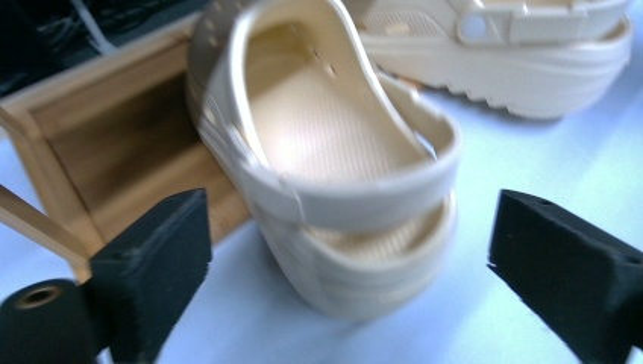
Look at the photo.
distance from camera to the surface at (493, 72)?
Roughly 235 millimetres.
For this image, is the camera closer to the surface at (279, 293) or not, when compared with the surface at (53, 194)?
Yes.
Tell me the distance from the camera to the surface at (455, 329).
Roughly 175 millimetres.
distance from camera to the surface at (258, 275)?
Roughly 193 millimetres.
Which is further off, the surface at (288, 317) or the surface at (35, 49)?
The surface at (35, 49).
